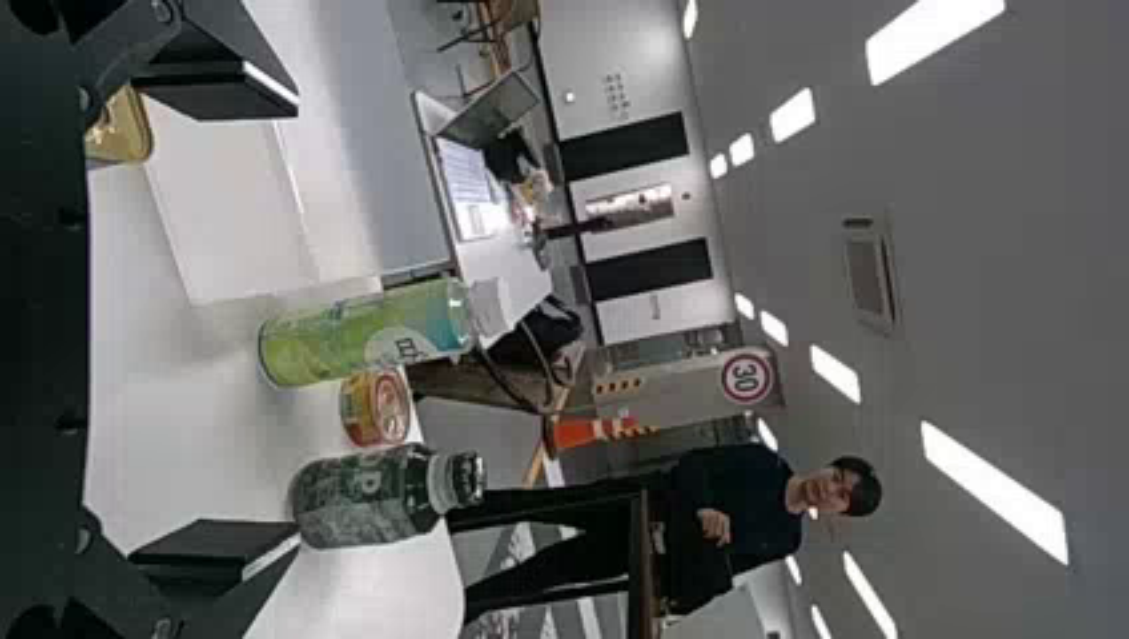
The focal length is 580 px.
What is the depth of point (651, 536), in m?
1.79
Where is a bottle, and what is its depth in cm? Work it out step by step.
Pixel: (371, 499)
Opposite edges: (295, 512), (483, 478)
Span in the image = √((483 - 295)² + (512 - 478)²) = 191 px
Actual span ≈ 13.5 cm
Depth = focal length · actual span / span in the image = 580 · 13.5 / 191 = 41.0 cm
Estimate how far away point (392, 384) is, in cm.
55.3
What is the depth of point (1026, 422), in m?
2.75
